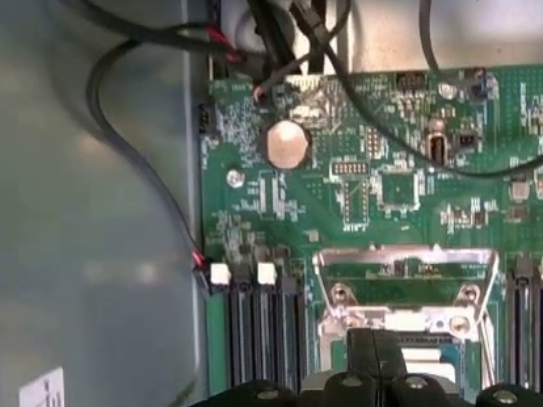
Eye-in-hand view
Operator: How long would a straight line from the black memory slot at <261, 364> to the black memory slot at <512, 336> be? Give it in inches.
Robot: 4.4 inches
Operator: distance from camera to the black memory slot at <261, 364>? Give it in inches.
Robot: 9.3 inches
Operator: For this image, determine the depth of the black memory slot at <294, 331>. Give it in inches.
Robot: 9.1 inches
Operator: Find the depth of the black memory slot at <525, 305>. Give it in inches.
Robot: 8.6 inches
